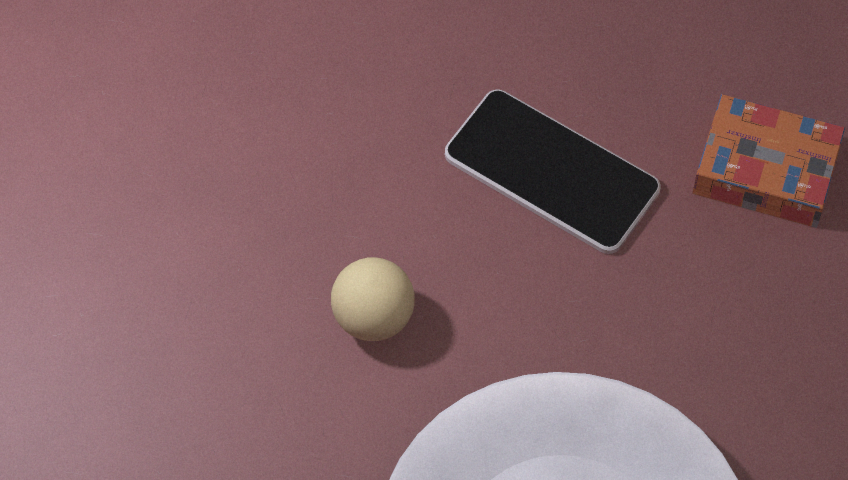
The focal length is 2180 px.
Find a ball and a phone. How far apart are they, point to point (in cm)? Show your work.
Ball: pixel (372, 299), depth ≈ 144.7 cm
Phone: pixel (553, 171), depth ≈ 154.7 cm
Gap in the image plane ≈ 15.4 cm
Depth gap = 154.7 - 144.7 = 10.0 cm
Straight-line distance = √(gap in the image plane² + depth gap²) = √(15.4² + 10.0²) = 18.4 cm
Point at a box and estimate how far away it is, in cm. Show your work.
Location: (768, 160)
Edges: (706, 143), (831, 177)
Size in pixels = √((831 - 706)² + (177 - 143)²) = 130 px
Real size ≈ 9.0 cm
Depth = focal length × real size / size in pixels = 2180 × 9.0 / 130 = 150.9 cm
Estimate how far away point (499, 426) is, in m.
1.447
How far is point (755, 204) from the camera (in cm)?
153.2
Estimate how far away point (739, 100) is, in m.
1.551
